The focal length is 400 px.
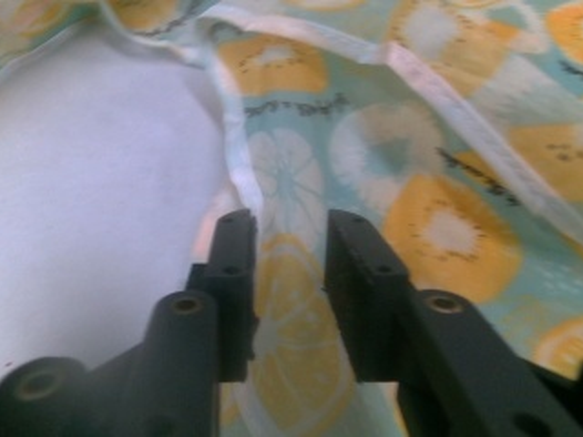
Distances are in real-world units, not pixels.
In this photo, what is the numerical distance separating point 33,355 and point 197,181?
0.252 feet

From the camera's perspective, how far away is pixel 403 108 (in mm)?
149

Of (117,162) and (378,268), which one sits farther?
(117,162)

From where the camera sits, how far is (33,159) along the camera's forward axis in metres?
0.14

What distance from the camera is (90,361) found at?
111mm

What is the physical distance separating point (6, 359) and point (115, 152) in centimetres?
8.0

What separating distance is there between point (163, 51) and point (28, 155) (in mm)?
74

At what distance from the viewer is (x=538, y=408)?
0.05 metres

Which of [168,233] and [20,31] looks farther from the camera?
[20,31]

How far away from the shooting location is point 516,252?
0.12 meters

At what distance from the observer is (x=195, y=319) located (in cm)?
6.3

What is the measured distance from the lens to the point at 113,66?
17.0cm

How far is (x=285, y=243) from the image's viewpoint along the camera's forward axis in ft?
0.38

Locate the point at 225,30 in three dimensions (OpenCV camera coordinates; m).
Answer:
(-0.029, -0.082, 0.170)

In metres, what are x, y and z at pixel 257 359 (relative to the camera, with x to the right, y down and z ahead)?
(-0.008, 0.034, 0.095)

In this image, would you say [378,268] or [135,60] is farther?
[135,60]

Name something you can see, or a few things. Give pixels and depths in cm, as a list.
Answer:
- bag (452, 182): 13.5 cm

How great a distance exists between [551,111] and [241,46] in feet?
0.40
